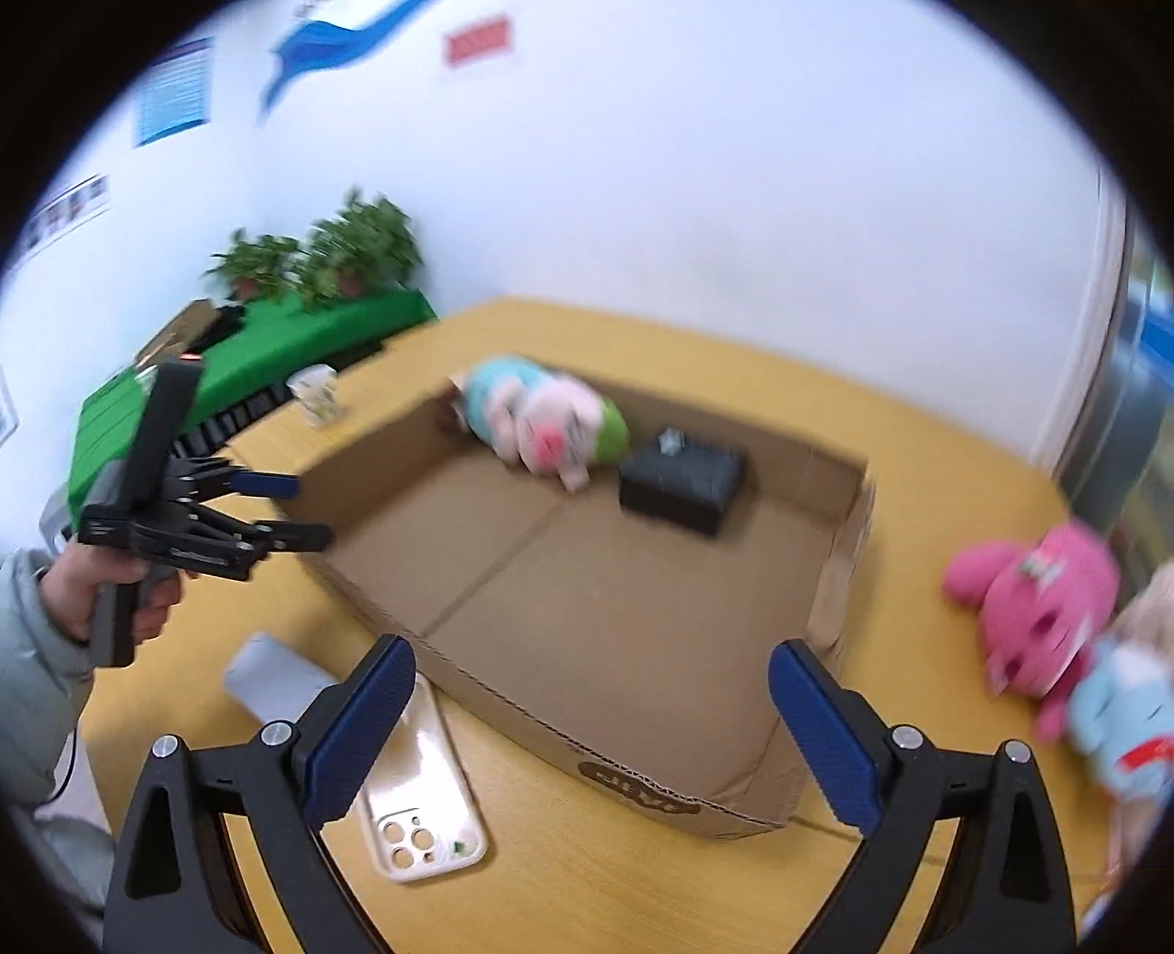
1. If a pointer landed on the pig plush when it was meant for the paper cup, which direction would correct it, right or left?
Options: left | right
left
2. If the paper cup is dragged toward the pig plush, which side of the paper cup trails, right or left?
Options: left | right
left
